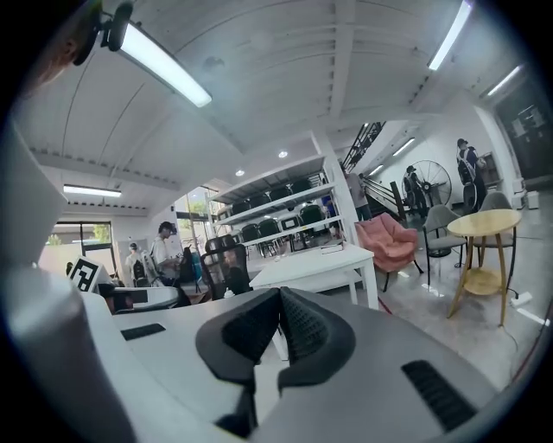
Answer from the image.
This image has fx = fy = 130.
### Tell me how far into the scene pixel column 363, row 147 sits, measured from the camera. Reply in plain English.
It's about 4.95 m away.

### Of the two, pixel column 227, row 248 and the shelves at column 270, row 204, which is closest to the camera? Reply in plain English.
Pixel column 227, row 248 is in front.

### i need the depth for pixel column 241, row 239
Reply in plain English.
It's 2.15 m away.

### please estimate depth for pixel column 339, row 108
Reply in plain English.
Looks like 1.84 m.

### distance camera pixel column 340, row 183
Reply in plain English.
Roughly 1.62 m from the viewpoint.

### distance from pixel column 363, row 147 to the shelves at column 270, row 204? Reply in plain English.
Close to 6.13 m.

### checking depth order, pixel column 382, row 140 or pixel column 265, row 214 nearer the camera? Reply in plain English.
Going with pixel column 265, row 214.

